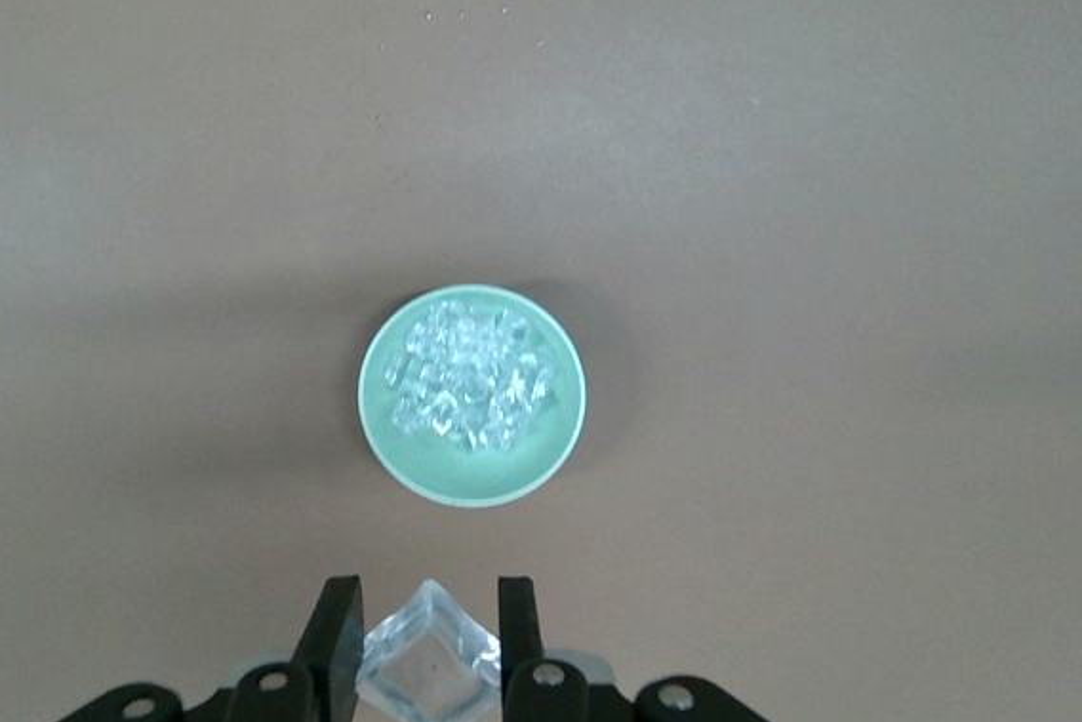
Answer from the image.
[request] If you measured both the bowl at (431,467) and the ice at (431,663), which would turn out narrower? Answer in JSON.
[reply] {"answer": "ice"}
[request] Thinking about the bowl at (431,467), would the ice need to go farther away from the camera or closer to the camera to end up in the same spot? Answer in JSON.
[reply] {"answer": "farther"}
